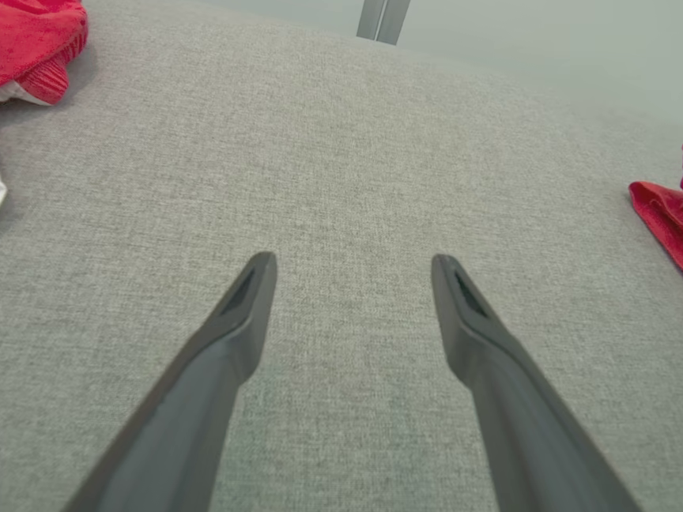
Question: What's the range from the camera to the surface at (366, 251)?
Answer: 17.6 centimetres

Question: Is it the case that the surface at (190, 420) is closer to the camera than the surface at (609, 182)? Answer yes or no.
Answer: Yes

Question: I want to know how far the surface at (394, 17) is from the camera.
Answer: 63.2 centimetres

